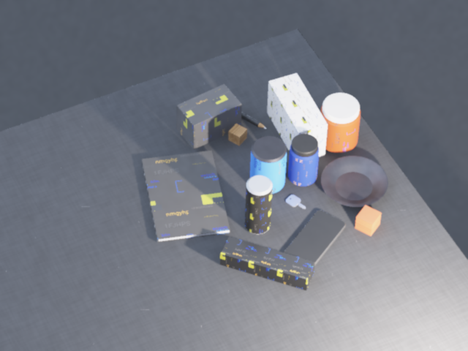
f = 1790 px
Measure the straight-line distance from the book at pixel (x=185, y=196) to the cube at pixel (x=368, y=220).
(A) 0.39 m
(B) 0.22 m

(A)

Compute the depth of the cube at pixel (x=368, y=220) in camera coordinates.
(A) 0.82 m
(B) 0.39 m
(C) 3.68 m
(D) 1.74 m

(C)

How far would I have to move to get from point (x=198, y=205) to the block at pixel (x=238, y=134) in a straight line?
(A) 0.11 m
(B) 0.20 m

(B)

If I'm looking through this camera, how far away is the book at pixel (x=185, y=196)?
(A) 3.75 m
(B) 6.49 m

(A)

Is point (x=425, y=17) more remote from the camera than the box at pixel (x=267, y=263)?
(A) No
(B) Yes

(B)

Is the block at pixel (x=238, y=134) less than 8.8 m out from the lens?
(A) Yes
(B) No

(A)

